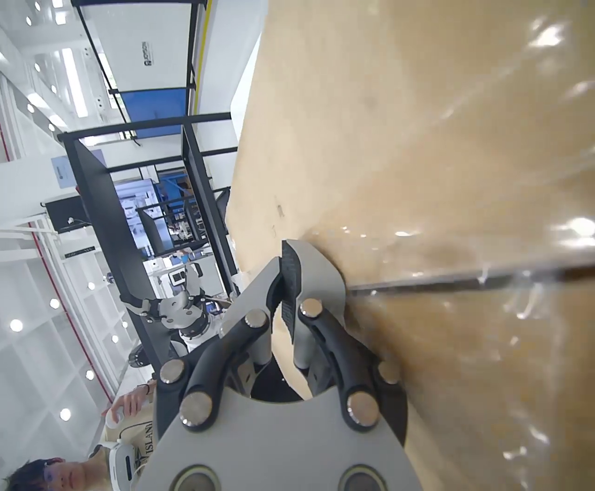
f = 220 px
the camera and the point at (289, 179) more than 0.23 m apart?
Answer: no
